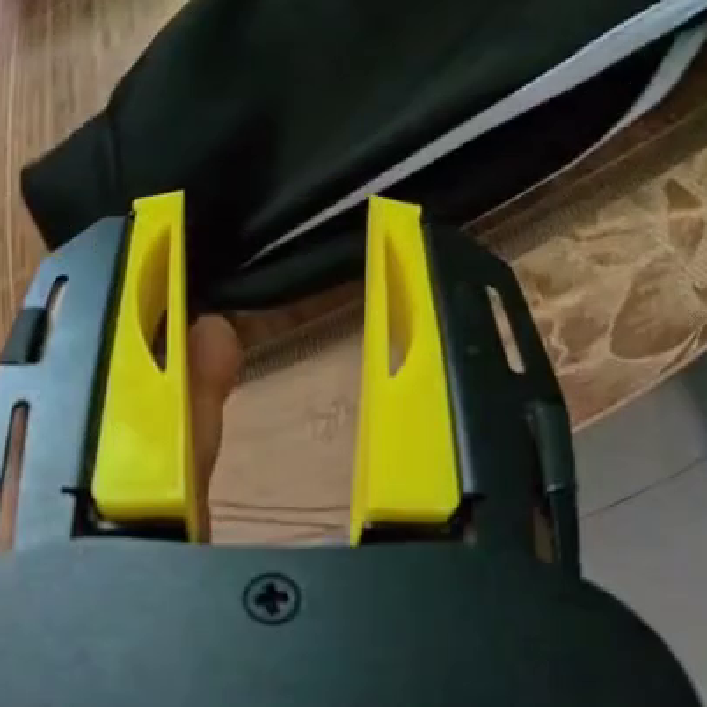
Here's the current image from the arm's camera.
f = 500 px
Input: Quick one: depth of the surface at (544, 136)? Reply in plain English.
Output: Along the camera's viewing axis, the surface at (544, 136) is 20.1 centimeters out.
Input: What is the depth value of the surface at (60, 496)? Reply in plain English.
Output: Looking through the camera, the surface at (60, 496) is about 6.4 centimeters away.
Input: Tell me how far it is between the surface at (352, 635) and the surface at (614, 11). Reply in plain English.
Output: Taking depth into account, the surface at (352, 635) and the surface at (614, 11) are 24.3 centimeters apart.
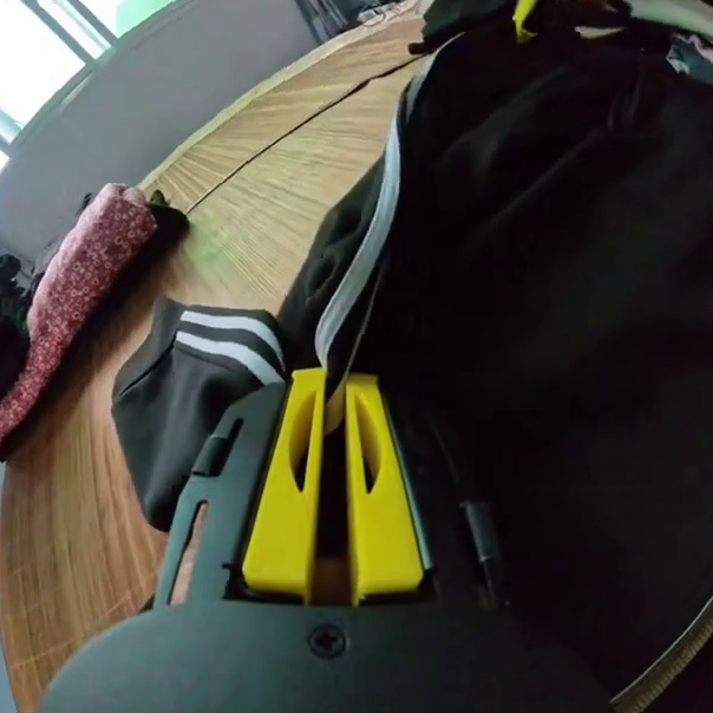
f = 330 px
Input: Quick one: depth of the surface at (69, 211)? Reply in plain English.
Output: Along the camera's viewing axis, the surface at (69, 211) is 157.7 centimeters out.
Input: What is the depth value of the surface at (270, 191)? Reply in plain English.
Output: Looking through the camera, the surface at (270, 191) is about 49.4 centimeters away.
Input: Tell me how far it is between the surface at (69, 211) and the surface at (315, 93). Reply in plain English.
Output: Taking depth into account, the surface at (69, 211) and the surface at (315, 93) are 199.4 centimeters apart.
